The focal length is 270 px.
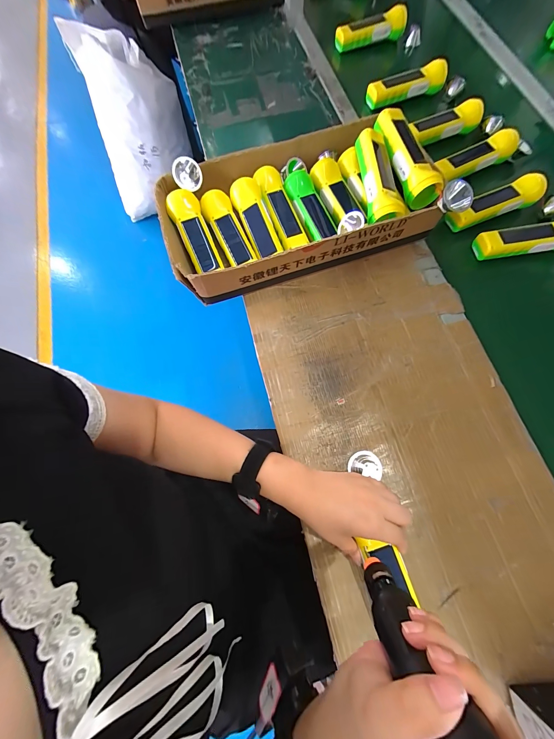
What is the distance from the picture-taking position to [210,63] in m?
0.649

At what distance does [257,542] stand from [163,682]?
26.7cm

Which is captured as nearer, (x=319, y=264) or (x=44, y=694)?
(x=44, y=694)

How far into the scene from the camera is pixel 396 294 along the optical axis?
1.470ft

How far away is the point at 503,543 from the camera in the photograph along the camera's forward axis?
33.4 centimetres

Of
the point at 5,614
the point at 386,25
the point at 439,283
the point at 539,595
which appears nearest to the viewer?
the point at 5,614

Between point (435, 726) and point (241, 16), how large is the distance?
4.143ft

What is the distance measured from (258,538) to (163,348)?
1540 millimetres

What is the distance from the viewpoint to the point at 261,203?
0.436 metres

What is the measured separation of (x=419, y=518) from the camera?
0.344 metres

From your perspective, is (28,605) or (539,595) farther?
(539,595)

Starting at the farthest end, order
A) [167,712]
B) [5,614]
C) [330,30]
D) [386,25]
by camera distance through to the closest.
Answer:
[330,30]
[386,25]
[167,712]
[5,614]

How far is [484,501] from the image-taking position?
0.349 m

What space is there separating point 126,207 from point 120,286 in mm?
466

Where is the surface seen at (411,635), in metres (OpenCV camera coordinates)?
(0.086, 0.170, 0.172)

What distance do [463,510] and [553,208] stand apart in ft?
1.822

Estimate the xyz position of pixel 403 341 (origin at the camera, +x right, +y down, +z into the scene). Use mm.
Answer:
(197, -44, 417)

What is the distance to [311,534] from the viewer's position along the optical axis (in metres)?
0.338

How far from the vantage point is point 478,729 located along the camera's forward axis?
135mm

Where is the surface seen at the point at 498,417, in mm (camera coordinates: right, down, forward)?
(313, 68, 380)

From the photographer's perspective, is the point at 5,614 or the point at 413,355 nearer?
the point at 5,614

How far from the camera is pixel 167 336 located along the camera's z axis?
167.8 centimetres

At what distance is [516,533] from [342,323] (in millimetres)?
354
